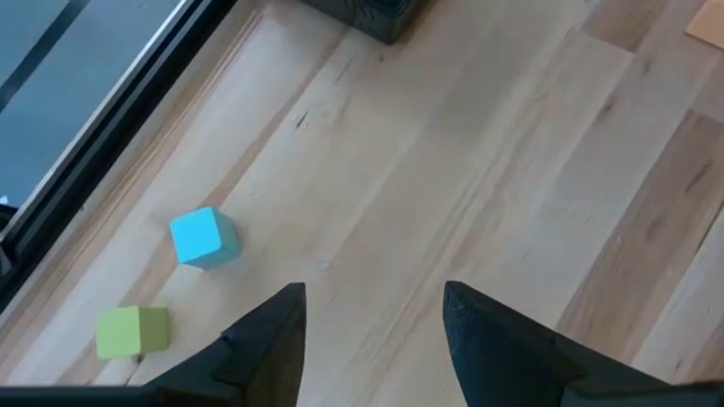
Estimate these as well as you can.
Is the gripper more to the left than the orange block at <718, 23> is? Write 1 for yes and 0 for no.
1

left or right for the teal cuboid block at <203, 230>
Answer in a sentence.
In the photo, the teal cuboid block at <203, 230> is found to the left of the gripper.

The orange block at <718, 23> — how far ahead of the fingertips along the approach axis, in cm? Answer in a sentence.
The along-axis distance from the fingertips to the orange block at <718, 23> works out to 18.3 centimeters.

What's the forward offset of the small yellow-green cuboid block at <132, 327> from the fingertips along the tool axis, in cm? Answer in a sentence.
In the pointing direction, the distance still to close between the jaws and the small yellow-green cuboid block at <132, 327> is 11.9 centimeters.

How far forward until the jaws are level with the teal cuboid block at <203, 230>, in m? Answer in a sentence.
Depth-wise, along the approach, the teal cuboid block at <203, 230> lies in front of the fingers by 0.145 meters.

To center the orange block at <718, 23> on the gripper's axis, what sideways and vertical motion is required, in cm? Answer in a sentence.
Aligning the claw with the orange block at <718, 23> in the gripper frame takes 21.9 centimeters to the right and 9.0 centimeters up.

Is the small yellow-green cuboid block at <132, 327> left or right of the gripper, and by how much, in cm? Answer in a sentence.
The horizontal offset in the image from the tool tip to the small yellow-green cuboid block at <132, 327> is 14.0 centimeters to the left.

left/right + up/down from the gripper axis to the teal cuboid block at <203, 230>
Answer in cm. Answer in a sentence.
The alignment correction needed for the teal cuboid block at <203, 230> in the gripper's frame is 9.8 centimeters to the left and 3.1 centimeters down.

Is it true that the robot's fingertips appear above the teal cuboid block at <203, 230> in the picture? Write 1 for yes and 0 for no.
0.

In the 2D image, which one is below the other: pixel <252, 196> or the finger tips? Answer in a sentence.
In the 2D image, the finger tips are below pixel <252, 196>.

